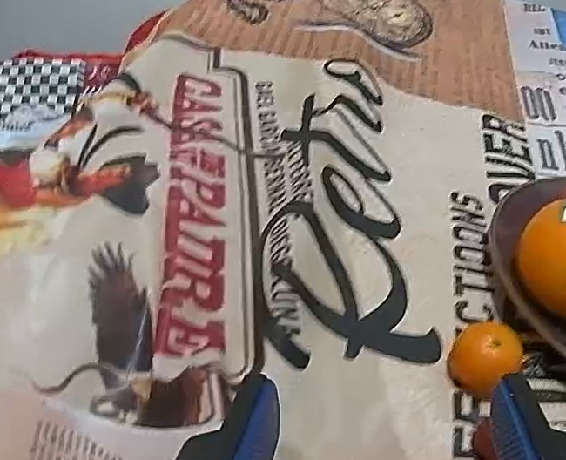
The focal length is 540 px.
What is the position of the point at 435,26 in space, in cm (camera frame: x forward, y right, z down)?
(52.7, 15.6, -21.9)

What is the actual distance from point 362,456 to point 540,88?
1.355ft

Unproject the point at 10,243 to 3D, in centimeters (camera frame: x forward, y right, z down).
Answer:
(24.8, -13.9, 0.5)

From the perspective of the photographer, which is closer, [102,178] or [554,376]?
[554,376]

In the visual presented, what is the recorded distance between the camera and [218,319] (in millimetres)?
260

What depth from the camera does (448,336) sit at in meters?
0.25

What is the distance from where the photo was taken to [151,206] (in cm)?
28.7

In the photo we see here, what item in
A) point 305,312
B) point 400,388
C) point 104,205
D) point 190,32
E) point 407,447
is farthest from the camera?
point 190,32

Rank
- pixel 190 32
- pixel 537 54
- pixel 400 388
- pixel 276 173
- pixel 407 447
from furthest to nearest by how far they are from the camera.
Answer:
pixel 537 54 → pixel 190 32 → pixel 276 173 → pixel 400 388 → pixel 407 447

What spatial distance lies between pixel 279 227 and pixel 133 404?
125 mm

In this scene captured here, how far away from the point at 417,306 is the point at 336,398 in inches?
2.74

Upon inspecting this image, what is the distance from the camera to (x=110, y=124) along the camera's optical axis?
329 millimetres

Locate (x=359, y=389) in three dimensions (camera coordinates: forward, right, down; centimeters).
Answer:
(23.3, 3.3, 7.2)

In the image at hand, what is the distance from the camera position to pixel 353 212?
32.0cm

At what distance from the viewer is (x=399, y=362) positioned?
9.60 inches

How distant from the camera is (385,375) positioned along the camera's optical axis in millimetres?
239

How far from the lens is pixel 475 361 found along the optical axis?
0.22 meters

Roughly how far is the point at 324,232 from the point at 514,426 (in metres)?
0.21

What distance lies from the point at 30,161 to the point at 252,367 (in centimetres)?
17.1

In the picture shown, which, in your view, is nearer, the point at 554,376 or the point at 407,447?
the point at 407,447

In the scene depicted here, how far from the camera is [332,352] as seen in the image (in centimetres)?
24.8

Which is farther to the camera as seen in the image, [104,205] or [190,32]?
[190,32]

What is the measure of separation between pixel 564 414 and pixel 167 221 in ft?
0.73
